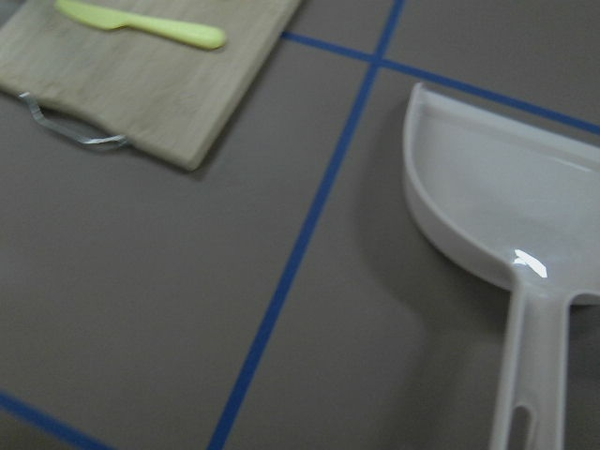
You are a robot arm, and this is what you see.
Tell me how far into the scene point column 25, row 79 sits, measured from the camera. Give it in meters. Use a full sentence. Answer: Relative to the camera, point column 25, row 79 sits at a depth of 0.392 meters.
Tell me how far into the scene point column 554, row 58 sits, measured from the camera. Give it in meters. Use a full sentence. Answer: Relative to the camera, point column 554, row 58 sits at a depth of 0.407 meters.
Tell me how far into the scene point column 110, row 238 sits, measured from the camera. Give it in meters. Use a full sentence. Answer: Relative to the camera, point column 110, row 238 sits at a depth of 0.354 meters.
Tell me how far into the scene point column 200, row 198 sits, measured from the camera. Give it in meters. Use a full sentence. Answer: Relative to the camera, point column 200, row 198 sits at a depth of 0.365 meters.
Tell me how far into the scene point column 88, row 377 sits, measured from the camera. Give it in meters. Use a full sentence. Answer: Relative to the camera, point column 88, row 377 sits at a depth of 0.316 meters.
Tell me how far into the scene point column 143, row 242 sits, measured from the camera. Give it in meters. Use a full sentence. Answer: Relative to the camera, point column 143, row 242 sits at a depth of 0.352 meters.
